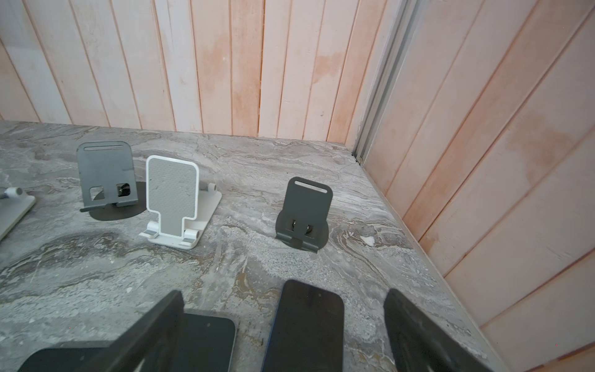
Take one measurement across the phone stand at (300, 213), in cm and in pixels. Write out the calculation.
Physical span ≈ 6.0 cm
Edges: (282, 208), (326, 221)
Span in pixels = sqrt((326 - 282)^2 + (221 - 208)^2) = 46 px
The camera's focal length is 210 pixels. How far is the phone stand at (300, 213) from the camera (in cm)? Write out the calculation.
Depth = focal length * physical span / span in pixels = 210 * 6.0 / 46 = 27.4 cm
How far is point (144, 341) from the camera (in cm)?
6.5
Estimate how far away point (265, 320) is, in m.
0.221
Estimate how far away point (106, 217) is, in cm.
29.7
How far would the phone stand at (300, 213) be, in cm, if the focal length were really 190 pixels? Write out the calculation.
Depth = focal length * physical span / span in pixels = 190 * 6.0 / 46 = 24.8 cm
